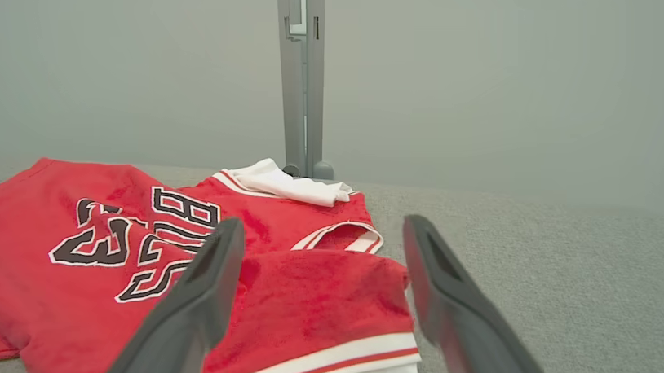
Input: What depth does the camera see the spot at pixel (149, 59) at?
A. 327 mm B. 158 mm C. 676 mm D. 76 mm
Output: C
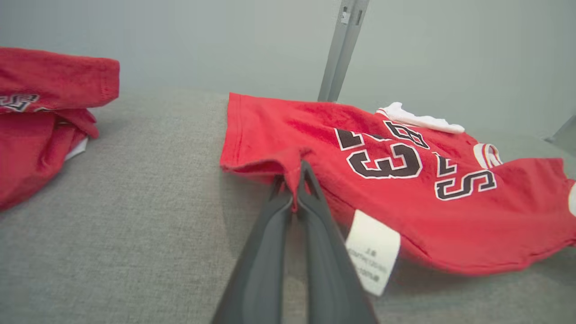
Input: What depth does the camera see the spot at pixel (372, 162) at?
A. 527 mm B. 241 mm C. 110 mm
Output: B
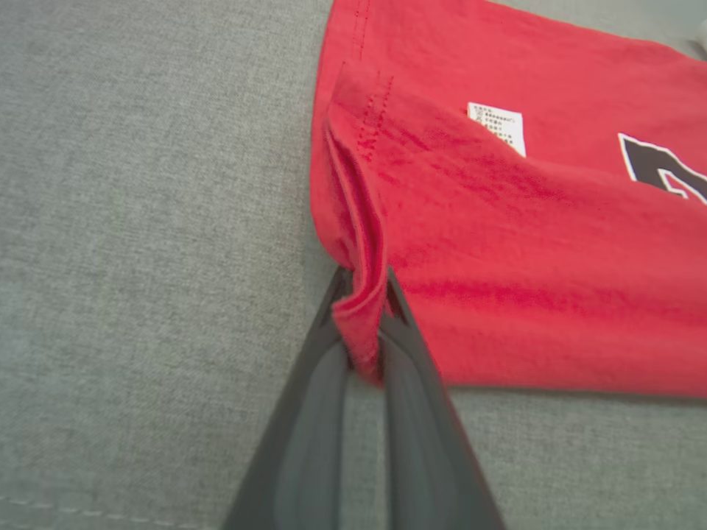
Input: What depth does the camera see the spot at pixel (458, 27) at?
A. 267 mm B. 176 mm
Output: B
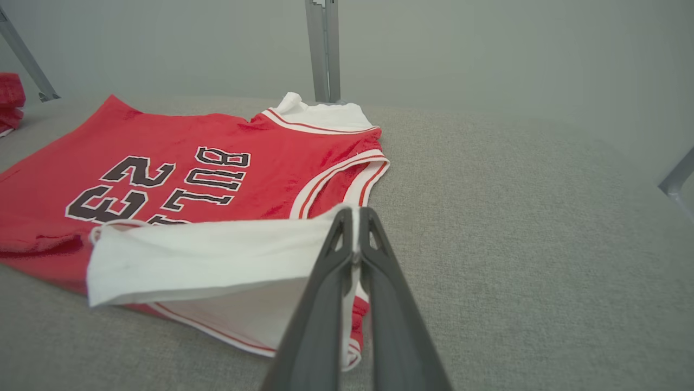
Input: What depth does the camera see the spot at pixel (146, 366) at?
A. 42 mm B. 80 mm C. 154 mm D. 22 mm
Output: C
